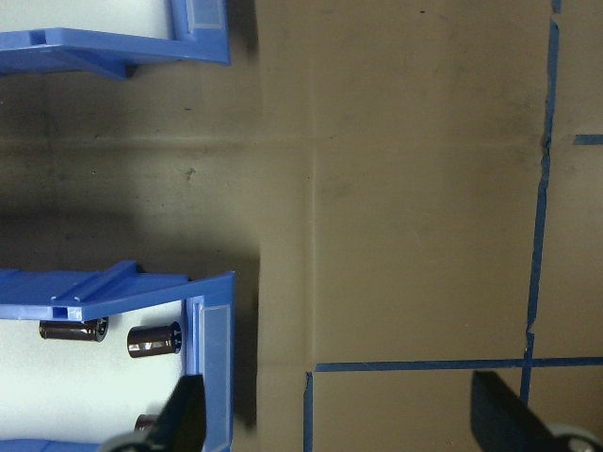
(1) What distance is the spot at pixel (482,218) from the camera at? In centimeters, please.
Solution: Roughly 44.3 cm from the viewpoint.
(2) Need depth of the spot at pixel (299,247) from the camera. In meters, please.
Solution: That's 0.443 m.
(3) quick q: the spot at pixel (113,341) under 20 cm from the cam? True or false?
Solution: False
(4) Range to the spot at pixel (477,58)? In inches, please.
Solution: About 16.4 in from the camera.
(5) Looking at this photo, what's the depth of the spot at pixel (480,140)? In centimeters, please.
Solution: 43.0 cm, roughly.
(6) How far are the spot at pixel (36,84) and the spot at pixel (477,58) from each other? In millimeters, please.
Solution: Estimated: 420 mm.
